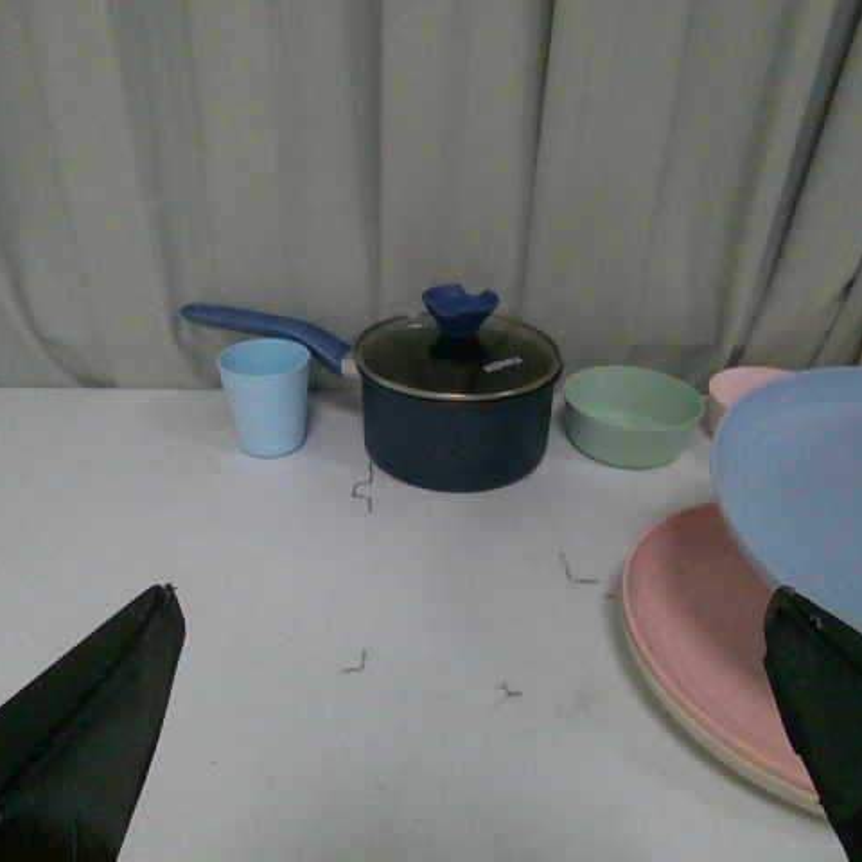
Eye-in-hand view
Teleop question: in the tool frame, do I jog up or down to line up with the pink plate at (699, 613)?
down
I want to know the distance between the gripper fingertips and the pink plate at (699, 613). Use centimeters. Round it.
roughly 40cm
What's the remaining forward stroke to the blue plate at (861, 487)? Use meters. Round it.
roughly 0.25m
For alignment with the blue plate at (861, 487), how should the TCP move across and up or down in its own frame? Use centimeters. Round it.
25cm to the right, then 15cm down
